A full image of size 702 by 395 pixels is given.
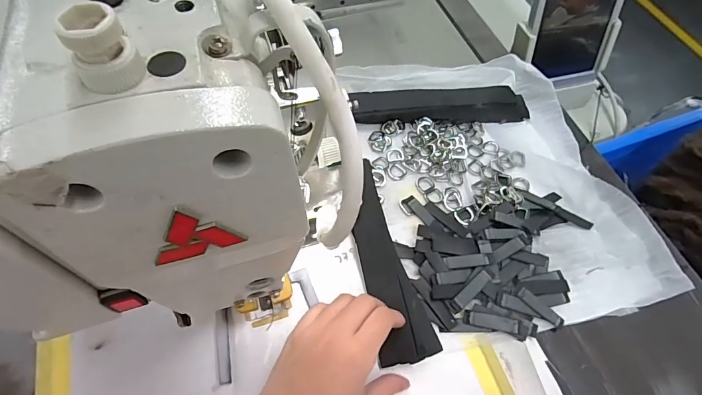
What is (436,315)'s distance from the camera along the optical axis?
0.353 m

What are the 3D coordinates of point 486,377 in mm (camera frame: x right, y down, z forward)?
(113, 151, 333)

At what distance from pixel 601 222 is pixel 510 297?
0.131 meters

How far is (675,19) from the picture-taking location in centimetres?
206.9

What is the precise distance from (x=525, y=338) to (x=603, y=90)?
0.517m

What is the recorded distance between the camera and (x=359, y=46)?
0.543 metres

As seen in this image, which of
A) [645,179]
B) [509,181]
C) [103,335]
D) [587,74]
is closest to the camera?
[103,335]

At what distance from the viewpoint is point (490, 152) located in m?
0.452

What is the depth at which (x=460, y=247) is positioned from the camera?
38.3 centimetres

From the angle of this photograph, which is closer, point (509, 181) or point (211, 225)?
point (211, 225)

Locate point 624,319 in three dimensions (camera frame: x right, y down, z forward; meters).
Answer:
(0.251, 0.112, 0.365)

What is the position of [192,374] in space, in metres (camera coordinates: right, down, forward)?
(-0.127, 0.142, 0.320)

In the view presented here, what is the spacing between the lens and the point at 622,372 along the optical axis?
1.135 ft

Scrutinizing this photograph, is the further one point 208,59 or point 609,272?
point 609,272

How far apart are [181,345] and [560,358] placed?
0.324m

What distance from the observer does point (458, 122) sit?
470mm

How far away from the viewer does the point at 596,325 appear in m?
0.363

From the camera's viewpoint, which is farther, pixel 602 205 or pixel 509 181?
pixel 509 181

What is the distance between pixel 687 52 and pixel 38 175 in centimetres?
255.8

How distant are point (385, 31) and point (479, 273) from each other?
0.371 meters

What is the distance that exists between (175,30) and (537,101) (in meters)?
0.453

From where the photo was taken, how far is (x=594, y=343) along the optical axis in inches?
14.02

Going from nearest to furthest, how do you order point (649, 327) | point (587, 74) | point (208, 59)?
point (208, 59), point (649, 327), point (587, 74)
